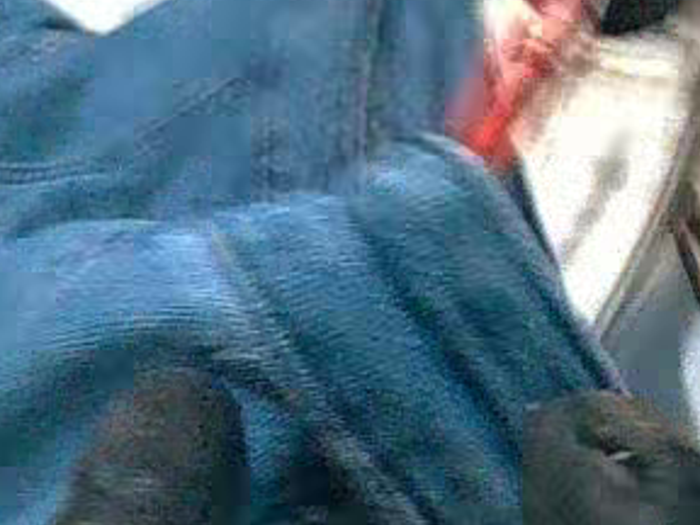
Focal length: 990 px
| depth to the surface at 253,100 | 11.3 in |
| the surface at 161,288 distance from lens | 4.4 in |
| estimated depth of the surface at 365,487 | 4.3 in |
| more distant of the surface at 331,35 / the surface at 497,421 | The surface at 331,35 |
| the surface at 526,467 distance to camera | 3.7 in |
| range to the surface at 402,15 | 11.1 in |
